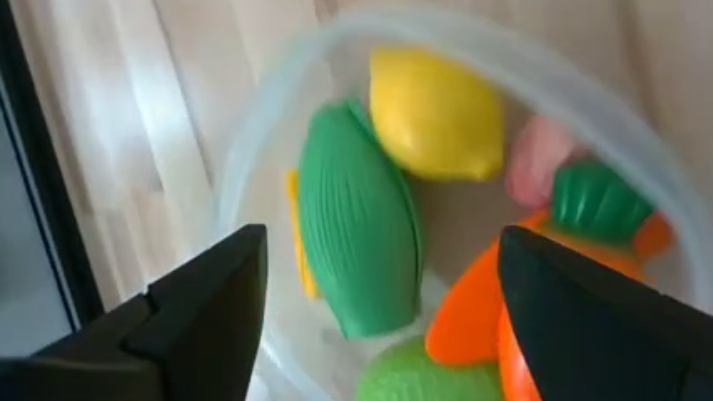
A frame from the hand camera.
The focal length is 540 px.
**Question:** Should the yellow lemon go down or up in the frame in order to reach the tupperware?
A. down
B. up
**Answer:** A.

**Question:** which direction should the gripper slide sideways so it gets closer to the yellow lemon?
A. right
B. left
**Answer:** A.

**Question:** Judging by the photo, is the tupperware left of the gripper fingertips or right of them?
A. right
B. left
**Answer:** A.

